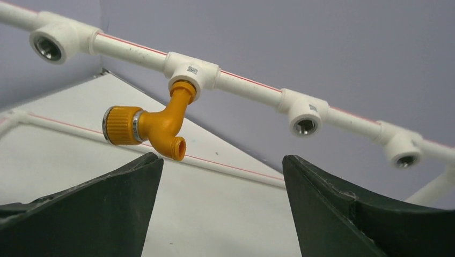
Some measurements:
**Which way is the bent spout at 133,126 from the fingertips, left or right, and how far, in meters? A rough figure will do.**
The lateral move that lines the hand up with the bent spout at 133,126 is 0.08 meters left.

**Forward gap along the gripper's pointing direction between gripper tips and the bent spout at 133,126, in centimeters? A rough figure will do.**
The forward offset of the bent spout at 133,126 from the gripper's fingertips along the gripper's pointing direction is 5 centimeters.

